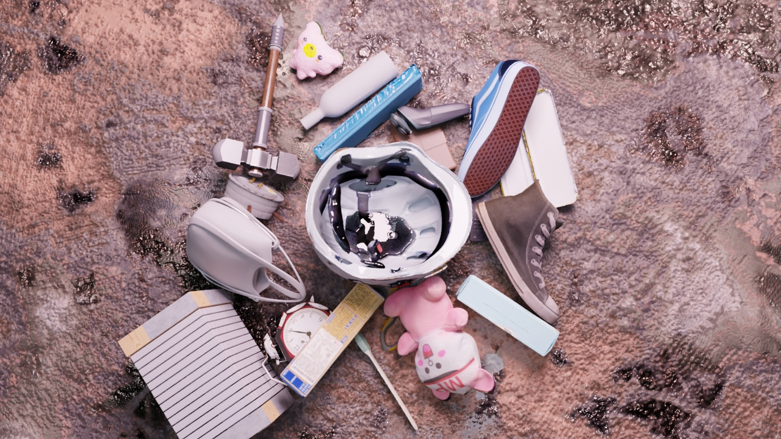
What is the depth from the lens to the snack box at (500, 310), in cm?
95.1
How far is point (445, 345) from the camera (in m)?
0.90
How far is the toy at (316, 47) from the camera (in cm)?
103.2
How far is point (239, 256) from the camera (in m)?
0.92
